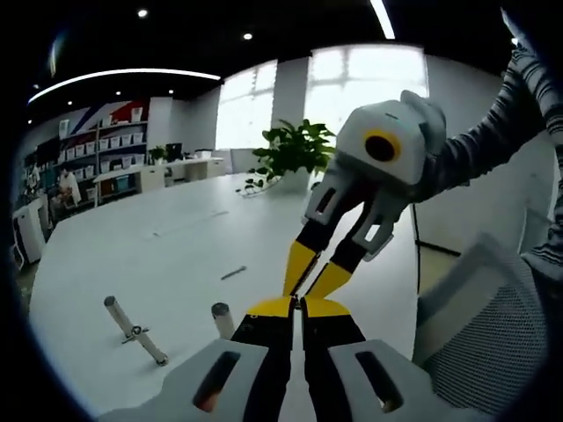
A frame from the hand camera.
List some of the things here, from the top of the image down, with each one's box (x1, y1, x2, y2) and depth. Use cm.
1. green potted plant: [245, 119, 334, 192]; 81.0 cm
2. green potted plant: [149, 146, 166, 164]; 239.6 cm
3. white desk: [93, 157, 223, 207]; 205.4 cm
4. beige cylindrical stick: [211, 302, 235, 339]; 15.5 cm

